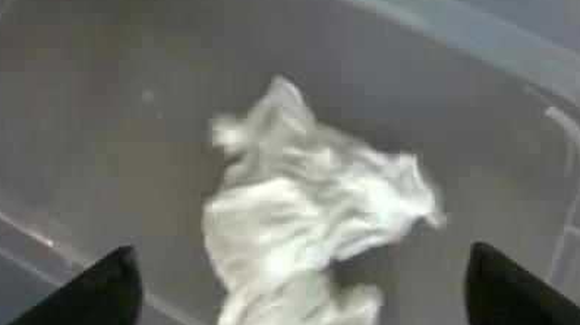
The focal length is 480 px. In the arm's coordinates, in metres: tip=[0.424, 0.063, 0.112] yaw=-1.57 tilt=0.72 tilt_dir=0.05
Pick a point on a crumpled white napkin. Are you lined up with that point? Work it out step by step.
Crumpled white napkin: pixel (314, 210)
Where the gripper would land if lowered straight down: (315, 251)
Gap right in the image: about 0.000 m
Gap up in the image: about 0.015 m
Image right, in the arm's axes = (cos(yaw), sin(yaw)) = (cos(-1.57), sin(-1.57)) = (0.001, -1.000)
Image up, in the arm's axes = (-sin(yaw), cos(yaw)) = (1.000, 0.001)
Move = gap right * image right + gap up * image up = 0.000 * (0.001, -1.000) + 0.015 * (1.000, 0.001) = (0.015, 0.000) m
New position = tip + move = (0.424, 0.063) + (0.015, 0.000) = (0.439, 0.063) m
Length of the move = sqrt(0.015^2 + 0.000^2) = 0.015 m
Lined up (within 0.02 m)? 0.015 < 0.02, so yes
